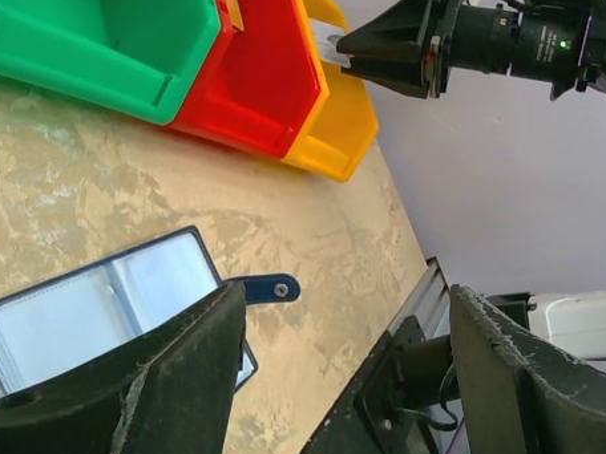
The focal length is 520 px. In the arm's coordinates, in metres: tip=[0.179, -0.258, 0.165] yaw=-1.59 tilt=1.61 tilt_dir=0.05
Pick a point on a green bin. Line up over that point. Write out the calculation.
Green bin: pixel (113, 60)
Going straight down, the gripper lands at: (10, 420)
Gap right in the image ≈ -0.058 m (as if seen from straight overhead; perspective puts the point's pixel right of the landing spot)
Gap up in the image ≈ 0.151 m
Image right, in the arm's axes = (cos(yaw), sin(yaw)) = (cos(-1.59), sin(-1.59)) = (-0.019, -1.000)
Image up, in the arm's axes = (-sin(yaw), cos(yaw)) = (1.000, -0.019)
Move = gap right × image right + gap up × image up = -0.058 × (-0.019, -1.000) + 0.151 × (1.000, -0.019) = (0.152, 0.055) m
Goal = tip + move = (0.179, -0.258) + (0.152, 0.055) = (0.331, -0.203) m
Distance to move = √(0.152² + 0.055²) = 0.162 m
Lined up to begin with (within 0.02 m)? 0.162 ≥ 0.02, so no
